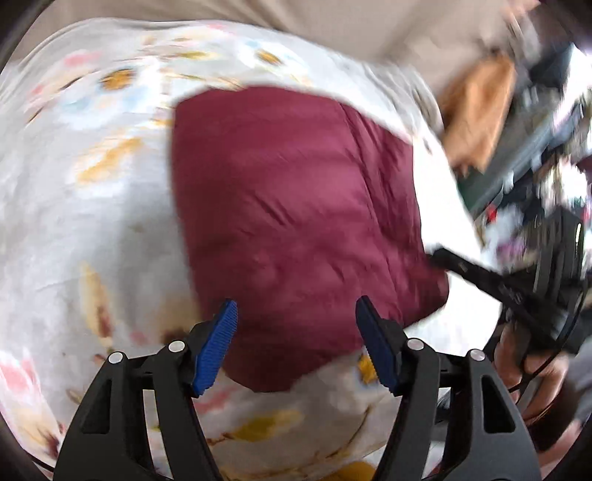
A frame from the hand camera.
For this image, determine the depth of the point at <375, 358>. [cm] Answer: Somewhere near 8.1 centimetres.
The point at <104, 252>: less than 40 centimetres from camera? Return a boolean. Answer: true
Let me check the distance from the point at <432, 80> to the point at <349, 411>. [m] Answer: My estimate is 0.861 metres.
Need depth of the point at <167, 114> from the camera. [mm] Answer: Looks like 255 millimetres.
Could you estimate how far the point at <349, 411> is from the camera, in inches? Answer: Approximately 8.0 inches.
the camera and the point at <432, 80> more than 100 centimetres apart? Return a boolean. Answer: false
